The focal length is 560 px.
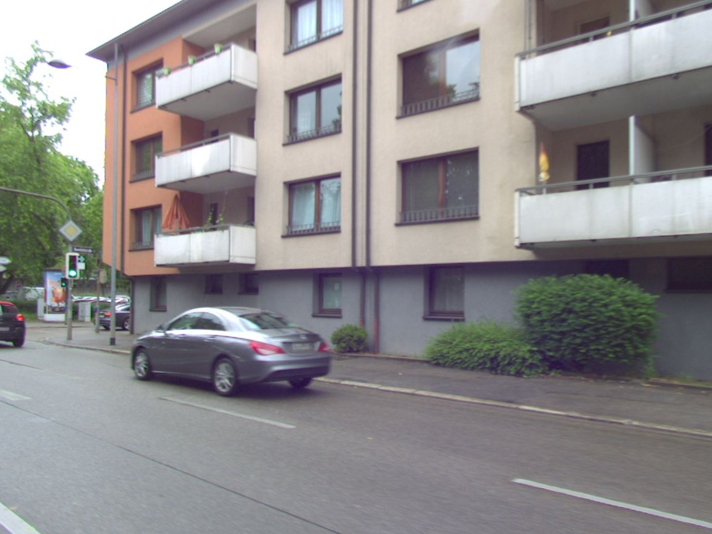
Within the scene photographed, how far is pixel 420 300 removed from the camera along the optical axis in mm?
14319

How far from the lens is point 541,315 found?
10.8 m

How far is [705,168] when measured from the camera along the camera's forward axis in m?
9.24

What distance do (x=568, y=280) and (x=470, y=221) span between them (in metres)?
2.98

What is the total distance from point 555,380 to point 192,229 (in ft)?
49.2

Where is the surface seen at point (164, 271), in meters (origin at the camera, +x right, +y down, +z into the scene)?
(-7.24, 0.17, 21.14)

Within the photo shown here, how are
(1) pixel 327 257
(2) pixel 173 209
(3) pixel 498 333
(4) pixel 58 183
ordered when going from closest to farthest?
(3) pixel 498 333 → (1) pixel 327 257 → (2) pixel 173 209 → (4) pixel 58 183

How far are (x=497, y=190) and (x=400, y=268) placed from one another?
3381mm

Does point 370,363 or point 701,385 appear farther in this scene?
point 370,363

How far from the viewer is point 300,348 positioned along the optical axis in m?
8.39

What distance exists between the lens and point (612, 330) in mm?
9830

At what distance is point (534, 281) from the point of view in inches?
489

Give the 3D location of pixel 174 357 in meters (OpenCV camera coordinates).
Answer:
(-3.20, 1.56, 9.85)

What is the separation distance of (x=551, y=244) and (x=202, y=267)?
12.6m

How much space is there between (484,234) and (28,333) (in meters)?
14.3

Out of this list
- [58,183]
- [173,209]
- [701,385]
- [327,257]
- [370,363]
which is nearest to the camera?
[701,385]

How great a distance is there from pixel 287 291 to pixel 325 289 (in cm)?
132

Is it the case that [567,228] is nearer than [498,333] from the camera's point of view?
Yes

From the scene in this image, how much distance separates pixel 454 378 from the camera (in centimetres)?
1068

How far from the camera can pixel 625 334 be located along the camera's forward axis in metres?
9.72

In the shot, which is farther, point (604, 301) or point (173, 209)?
point (173, 209)

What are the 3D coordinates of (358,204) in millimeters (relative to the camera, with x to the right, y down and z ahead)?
(79, -1638, 15209)

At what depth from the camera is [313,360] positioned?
8413 mm
